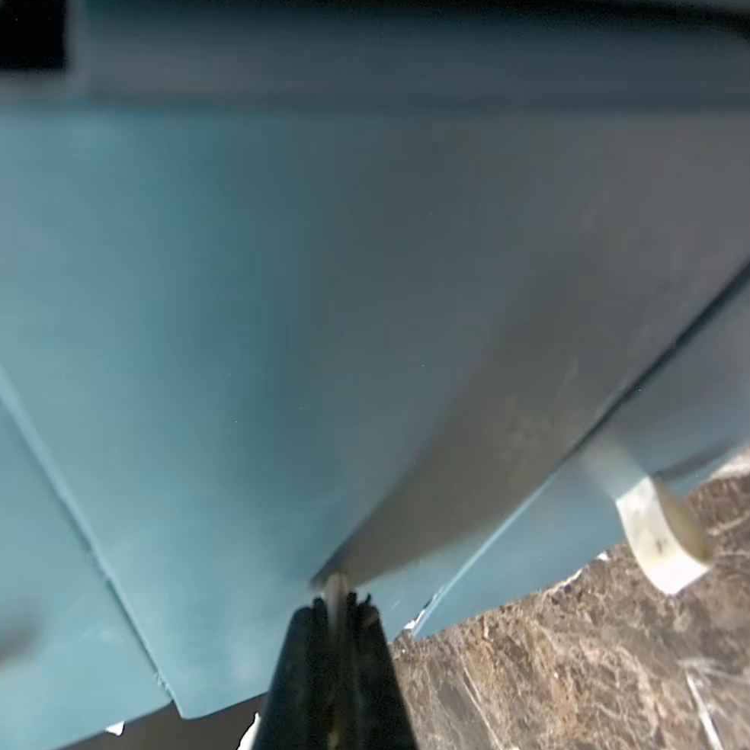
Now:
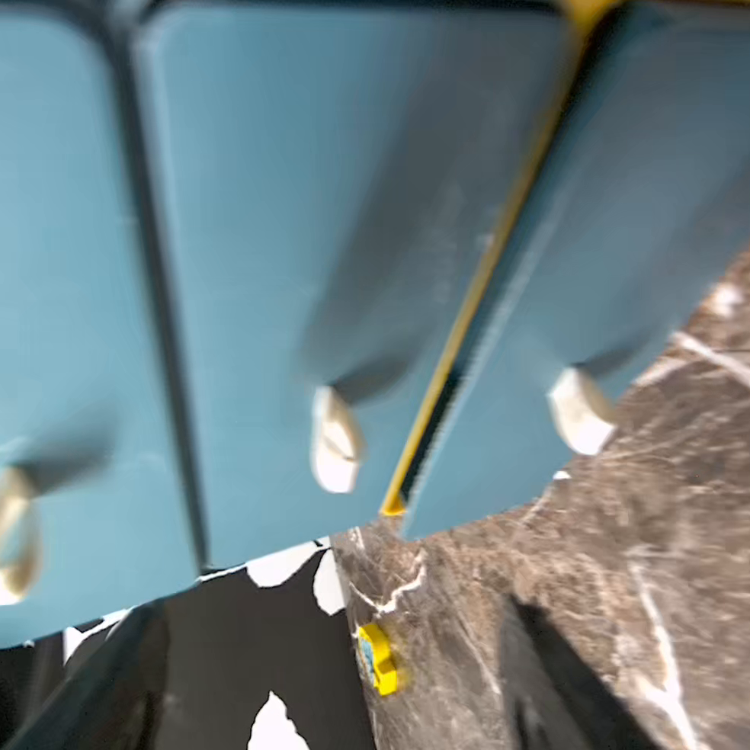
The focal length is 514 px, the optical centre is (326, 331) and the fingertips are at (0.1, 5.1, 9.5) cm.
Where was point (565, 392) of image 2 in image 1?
[638, 505]
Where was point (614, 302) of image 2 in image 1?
[712, 407]
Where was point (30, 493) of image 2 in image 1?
out of view
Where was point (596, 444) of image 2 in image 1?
[682, 580]
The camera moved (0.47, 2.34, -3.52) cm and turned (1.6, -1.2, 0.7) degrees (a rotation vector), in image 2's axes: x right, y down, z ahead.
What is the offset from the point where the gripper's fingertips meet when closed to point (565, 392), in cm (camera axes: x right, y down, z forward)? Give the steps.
In image 1: (638, 505)
Lens distortion: small
Without the rotation = (638, 505) rotated by (-1.6, 1.2, -0.7) degrees = (658, 520)
Shift in y = 520 - 392 = 128 px
Pixels from centre = 520 - 331 = 189 px
Depth = (focal length × move down - pixels from centre × move ahead) / shift = (514 × 2.34 - 189 × (-3.52)) / 128 = (1202.76 - (-665.28)) / 128 = 1868.04 / 128 = 14.6 cm
Right of the camera = (x - centre x) × depth / focal length = (565 - 326) × 14.6 / 514 = 6.8 cm
Down from the camera = (y - centre y) × depth / focal length = (392 - 331) × 14.6 / 514 = 1.7 cm
From the fingertips = (right, down, depth) - fingertips = (6.8, 1.7, 14.6) - (0.1, 5.1, 9.5) = (6.7, -3.4, 5.1) cm
Between the fingers? no
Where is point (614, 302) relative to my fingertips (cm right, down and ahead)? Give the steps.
In image 1: (712, 407)
Lens distortion: small
Without the rotation = (712, 407) rotated by (-1.6, 1.2, -0.7) degrees = (732, 418)
Shift in x = 732 - 614 = 118 px
Pixels from centre = 732 - 326 = 406 px
Depth = (focal length × move right - pixels from centre × move ahead) / shift = (514 × 0.47 - 406 × (-3.52)) / 118 = (241.58 - (-1429.12)) / 118 = 1670.7 / 118 = 14.2 cm
Right of the camera = (x - centre x) × depth / focal length = (614 - 326) × 14.2 / 514 = 8.0 cm
Down from the camera = (y - centre y) × depth / focal length = (302 - 331) × 14.2 / 514 = -0.8 cm
From the fingertips = (right, down, depth) - fingertips = (8.0, -0.8, 14.2) - (0.1, 5.1, 9.5) = (7.9, -5.9, 4.7) cm
Between the fingers? no
